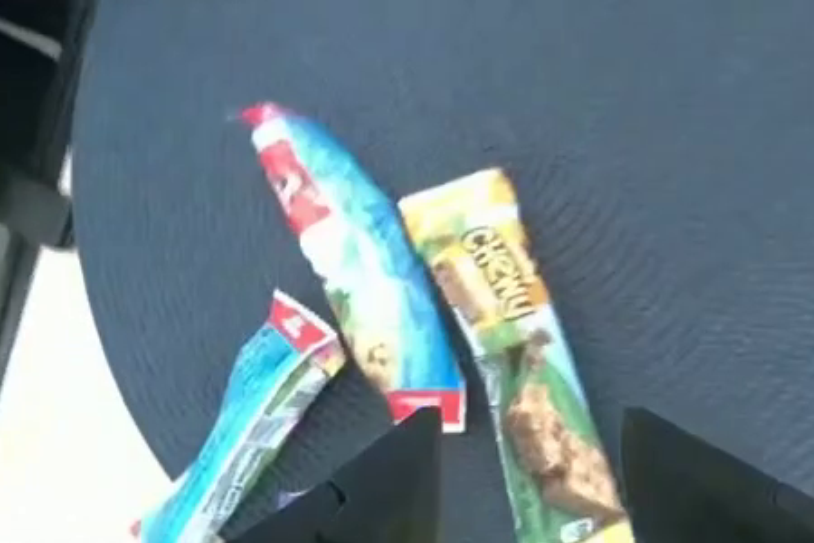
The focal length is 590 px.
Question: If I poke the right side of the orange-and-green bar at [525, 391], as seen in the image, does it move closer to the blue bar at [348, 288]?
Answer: yes

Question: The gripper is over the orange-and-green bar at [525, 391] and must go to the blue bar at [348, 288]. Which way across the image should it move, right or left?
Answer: left

